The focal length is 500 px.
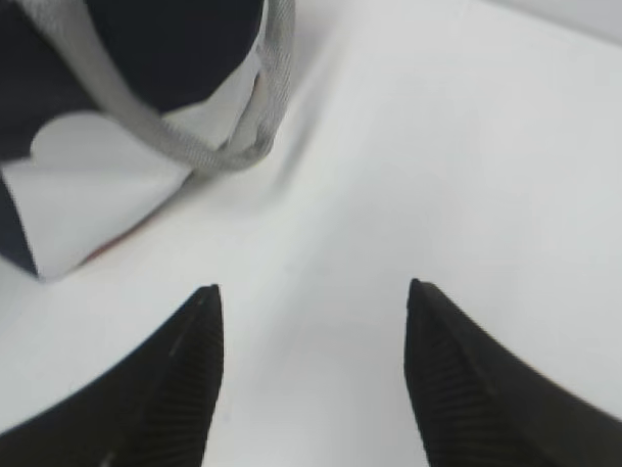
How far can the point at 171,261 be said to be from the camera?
1.073 ft

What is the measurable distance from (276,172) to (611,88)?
1.041 feet

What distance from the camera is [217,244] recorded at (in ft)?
1.10

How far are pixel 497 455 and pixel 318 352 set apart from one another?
0.794ft

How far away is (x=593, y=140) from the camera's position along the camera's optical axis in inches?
16.24

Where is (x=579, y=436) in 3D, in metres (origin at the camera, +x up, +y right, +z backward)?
(-0.025, 0.034, -0.064)

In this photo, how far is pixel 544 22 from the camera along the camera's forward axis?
18.66 inches

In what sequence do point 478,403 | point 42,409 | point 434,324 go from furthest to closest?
1. point 42,409
2. point 434,324
3. point 478,403

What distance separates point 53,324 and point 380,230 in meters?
0.21

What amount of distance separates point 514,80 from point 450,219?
6.75 inches

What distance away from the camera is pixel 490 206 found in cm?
36.9

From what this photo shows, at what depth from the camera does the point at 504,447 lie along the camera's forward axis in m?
0.07

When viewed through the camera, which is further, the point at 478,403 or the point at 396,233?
the point at 396,233

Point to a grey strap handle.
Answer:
(209, 151)

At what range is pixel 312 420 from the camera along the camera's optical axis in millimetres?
287

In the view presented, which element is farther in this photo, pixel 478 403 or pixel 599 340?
pixel 599 340

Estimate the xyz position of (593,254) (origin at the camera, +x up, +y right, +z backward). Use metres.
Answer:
(-0.015, 0.200, -0.356)

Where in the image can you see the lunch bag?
(122, 183)

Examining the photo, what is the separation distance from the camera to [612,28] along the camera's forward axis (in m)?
0.46
